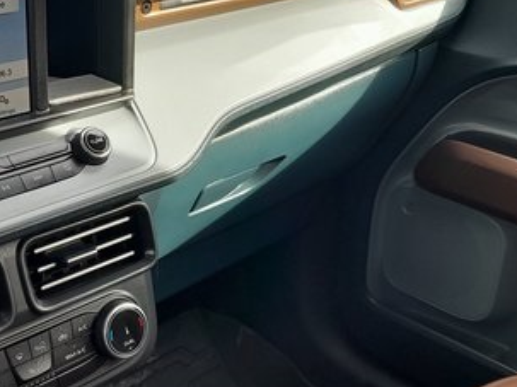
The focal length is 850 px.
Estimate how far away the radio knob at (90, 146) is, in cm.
63.8
